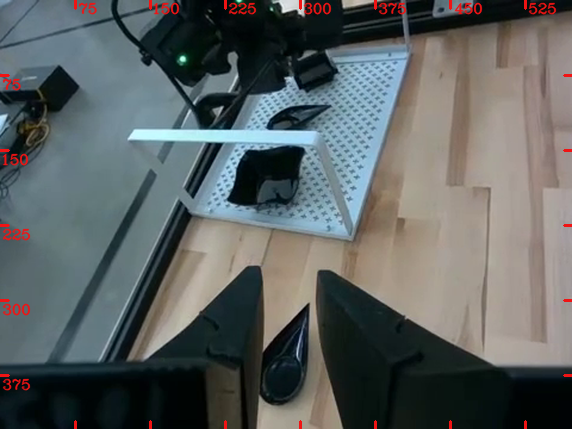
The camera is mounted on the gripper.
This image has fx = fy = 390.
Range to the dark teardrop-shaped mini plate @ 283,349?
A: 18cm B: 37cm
B: 37cm
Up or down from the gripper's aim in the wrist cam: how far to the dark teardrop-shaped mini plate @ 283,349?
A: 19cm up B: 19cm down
B: 19cm down
